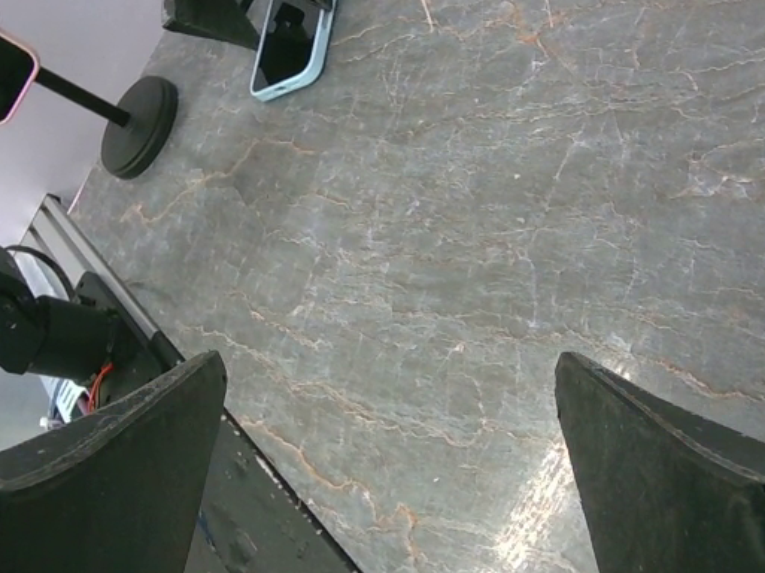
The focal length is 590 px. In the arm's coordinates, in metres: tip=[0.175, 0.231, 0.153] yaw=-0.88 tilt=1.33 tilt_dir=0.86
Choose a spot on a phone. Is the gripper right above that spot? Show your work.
Phone: pixel (296, 36)
Going straight down, the gripper lands at: (580, 435)
Error right in the picture ≈ -0.176 m
Error up in the picture ≈ 0.324 m
Picture right, in the arm's axes = (cos(yaw), sin(yaw)) = (cos(-0.88), sin(-0.88)) = (0.637, -0.771)
Picture up, in the arm's axes = (-sin(yaw), cos(yaw)) = (0.771, 0.637)
Move = error right × picture right + error up × picture up = -0.176 × (0.637, -0.771) + 0.324 × (0.771, 0.637) = (0.138, 0.342) m
Target = tip + move = (0.175, 0.231) + (0.138, 0.342) = (0.313, 0.573) m
Distance to move = √(0.138² + 0.342²) = 0.369 m
Lined up (within 0.02 m)? 0.369 ≥ 0.02, so no
